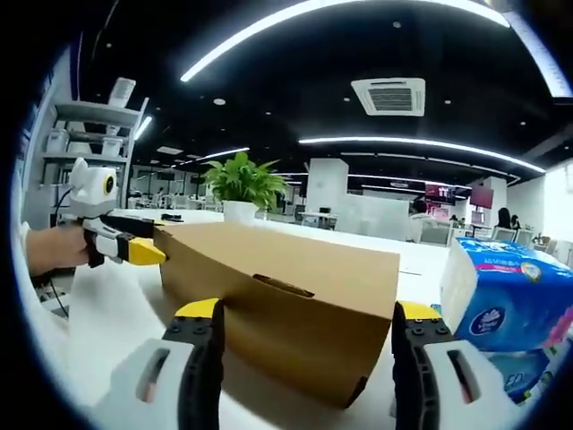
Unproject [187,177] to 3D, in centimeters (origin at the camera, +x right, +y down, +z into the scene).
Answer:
(-357.6, -126.2, 503.8)

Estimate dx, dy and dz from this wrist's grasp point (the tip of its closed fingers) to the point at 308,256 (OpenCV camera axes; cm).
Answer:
(-0.6, -2.3, 2.9)

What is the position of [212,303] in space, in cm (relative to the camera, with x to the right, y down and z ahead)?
(-5.3, 5.1, 9.5)

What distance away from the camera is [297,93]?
8.129 feet

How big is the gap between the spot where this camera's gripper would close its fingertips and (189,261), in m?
0.12

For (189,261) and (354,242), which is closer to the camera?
(189,261)

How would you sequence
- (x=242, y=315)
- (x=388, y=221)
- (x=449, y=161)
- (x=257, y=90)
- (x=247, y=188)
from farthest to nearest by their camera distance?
(x=449, y=161) → (x=257, y=90) → (x=388, y=221) → (x=247, y=188) → (x=242, y=315)

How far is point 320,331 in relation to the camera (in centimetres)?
8.3

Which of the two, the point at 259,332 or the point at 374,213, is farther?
the point at 374,213

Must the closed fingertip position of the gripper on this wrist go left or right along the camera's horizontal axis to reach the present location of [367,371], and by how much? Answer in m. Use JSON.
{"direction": "right", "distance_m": 0.024}

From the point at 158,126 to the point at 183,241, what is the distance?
5.13 meters

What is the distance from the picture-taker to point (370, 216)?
1.13 metres

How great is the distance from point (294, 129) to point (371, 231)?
3.42 m

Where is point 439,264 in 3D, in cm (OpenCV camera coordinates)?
(44.7, 15.2, 48.1)

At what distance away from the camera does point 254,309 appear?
105 millimetres

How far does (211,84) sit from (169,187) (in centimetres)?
398.1

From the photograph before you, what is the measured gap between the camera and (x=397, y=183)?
4908 millimetres

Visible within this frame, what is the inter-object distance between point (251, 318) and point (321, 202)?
5.37 m

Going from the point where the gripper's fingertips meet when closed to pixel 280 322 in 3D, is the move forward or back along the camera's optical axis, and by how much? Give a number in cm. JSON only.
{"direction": "back", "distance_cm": 3.2}

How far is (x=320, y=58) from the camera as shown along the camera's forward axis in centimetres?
163.8

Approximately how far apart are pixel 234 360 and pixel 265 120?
4.01 metres

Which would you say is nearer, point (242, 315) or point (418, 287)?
point (242, 315)

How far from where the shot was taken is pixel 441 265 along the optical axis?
18.58 inches

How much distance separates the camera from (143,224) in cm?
21.0

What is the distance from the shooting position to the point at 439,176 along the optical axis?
4.38 m

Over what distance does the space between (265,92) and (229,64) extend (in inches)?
32.43

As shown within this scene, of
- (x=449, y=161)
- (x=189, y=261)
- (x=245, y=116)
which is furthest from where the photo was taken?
(x=449, y=161)
